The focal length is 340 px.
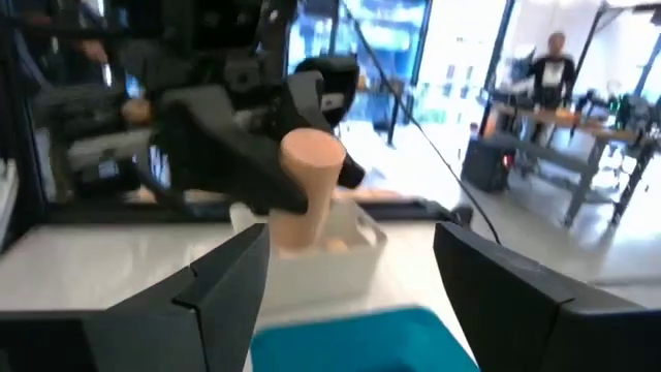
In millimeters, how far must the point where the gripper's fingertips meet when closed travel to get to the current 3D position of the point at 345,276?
335

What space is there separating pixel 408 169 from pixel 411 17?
207.4cm

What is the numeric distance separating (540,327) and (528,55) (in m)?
4.30

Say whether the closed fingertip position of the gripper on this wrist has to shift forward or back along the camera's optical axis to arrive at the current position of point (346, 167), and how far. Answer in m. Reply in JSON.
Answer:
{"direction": "forward", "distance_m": 0.063}

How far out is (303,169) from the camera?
151 mm

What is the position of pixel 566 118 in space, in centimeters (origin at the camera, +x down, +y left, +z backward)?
(-56.7, -209.3, -291.0)

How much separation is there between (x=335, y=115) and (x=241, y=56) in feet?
0.28

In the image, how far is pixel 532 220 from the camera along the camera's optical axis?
2940mm

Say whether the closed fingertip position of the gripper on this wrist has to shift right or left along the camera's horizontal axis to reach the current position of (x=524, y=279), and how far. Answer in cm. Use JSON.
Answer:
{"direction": "right", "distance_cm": 3.0}

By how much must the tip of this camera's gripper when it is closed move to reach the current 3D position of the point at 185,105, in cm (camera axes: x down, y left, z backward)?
(-5.5, 7.8, -4.9)

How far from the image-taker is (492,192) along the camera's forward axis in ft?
11.25

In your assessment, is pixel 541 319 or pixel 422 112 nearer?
pixel 541 319

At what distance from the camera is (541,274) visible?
71mm

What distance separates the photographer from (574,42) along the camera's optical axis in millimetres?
3450

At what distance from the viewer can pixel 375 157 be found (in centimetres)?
400.4

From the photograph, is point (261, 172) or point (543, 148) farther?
point (543, 148)

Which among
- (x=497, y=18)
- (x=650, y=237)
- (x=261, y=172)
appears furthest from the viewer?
(x=497, y=18)

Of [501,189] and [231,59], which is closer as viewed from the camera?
[231,59]

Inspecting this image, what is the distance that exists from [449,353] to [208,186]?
274 mm

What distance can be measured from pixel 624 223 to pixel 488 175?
1263 mm

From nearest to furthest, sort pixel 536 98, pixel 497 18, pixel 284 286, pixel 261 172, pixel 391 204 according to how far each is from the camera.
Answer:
pixel 261 172 → pixel 284 286 → pixel 391 204 → pixel 536 98 → pixel 497 18

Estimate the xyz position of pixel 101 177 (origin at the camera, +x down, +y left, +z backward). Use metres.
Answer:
(-0.003, 0.114, -0.167)

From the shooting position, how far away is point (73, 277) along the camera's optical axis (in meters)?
0.42

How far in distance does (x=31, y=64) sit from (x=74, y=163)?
0.45 m

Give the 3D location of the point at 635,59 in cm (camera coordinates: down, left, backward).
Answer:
(-119.7, -298.5, -321.5)

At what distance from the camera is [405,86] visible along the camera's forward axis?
4600 millimetres

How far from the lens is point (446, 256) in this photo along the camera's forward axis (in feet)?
0.33
